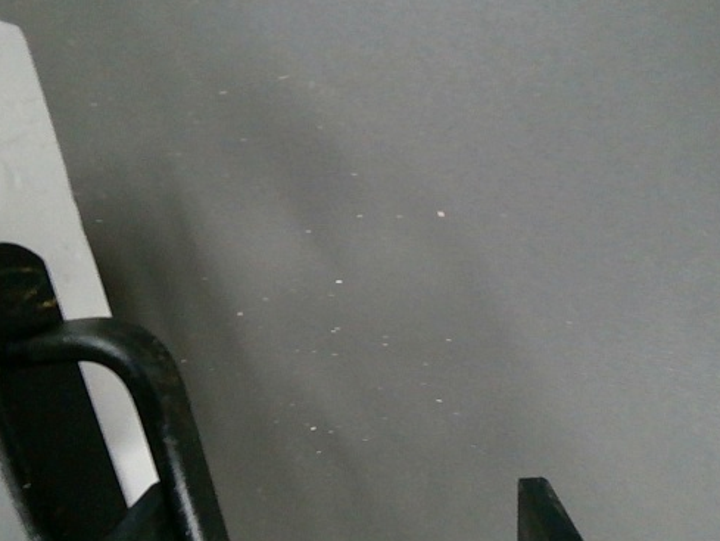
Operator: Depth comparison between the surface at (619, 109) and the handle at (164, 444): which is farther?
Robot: The surface at (619, 109)
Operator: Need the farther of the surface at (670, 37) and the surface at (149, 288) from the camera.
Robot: The surface at (149, 288)
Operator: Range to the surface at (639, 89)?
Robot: 9.7 inches
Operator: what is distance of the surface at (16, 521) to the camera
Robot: 5.4 inches
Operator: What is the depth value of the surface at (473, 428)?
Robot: 11.5 inches
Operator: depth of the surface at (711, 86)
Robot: 9.6 inches
